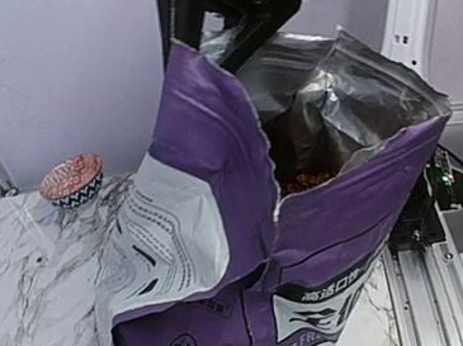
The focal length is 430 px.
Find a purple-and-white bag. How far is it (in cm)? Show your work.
Location: (187, 336)
Edge pixels: (134, 182), (358, 294)
Span in pixels = √((358 − 134)² + (294 − 182)²) = 250 px
Actual span ≈ 13.4 cm
Depth = focal length × actual span ÷ span in pixels = 430 × 13.4 ÷ 250 = 23.0 cm
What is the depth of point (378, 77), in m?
0.266
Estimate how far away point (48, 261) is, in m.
0.564
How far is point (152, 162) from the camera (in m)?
0.193
